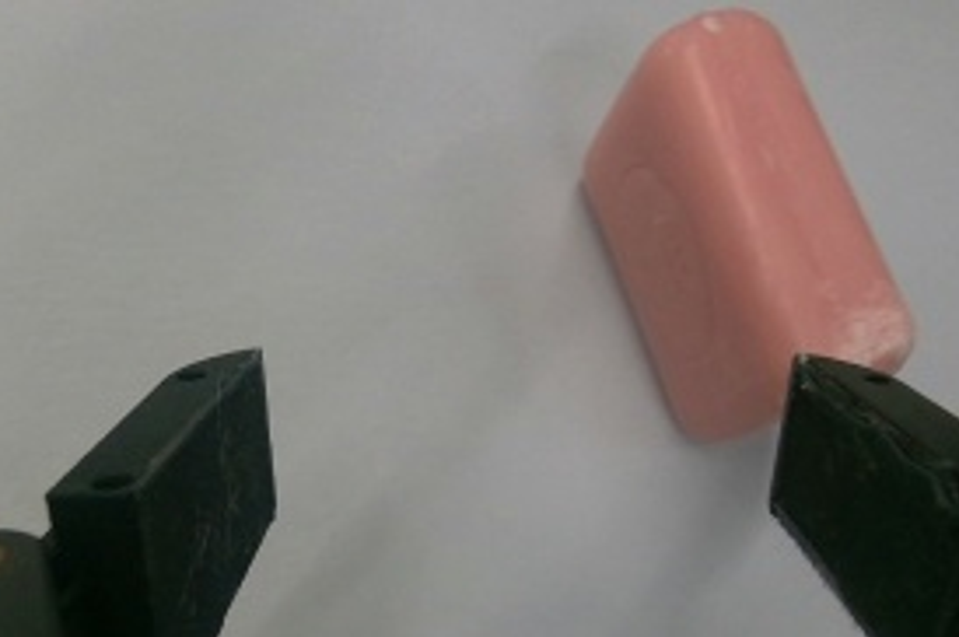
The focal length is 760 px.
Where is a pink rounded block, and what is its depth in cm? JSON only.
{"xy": [750, 271], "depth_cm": 13.8}
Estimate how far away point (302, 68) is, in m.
0.187
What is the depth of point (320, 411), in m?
0.172
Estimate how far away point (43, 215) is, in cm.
17.1
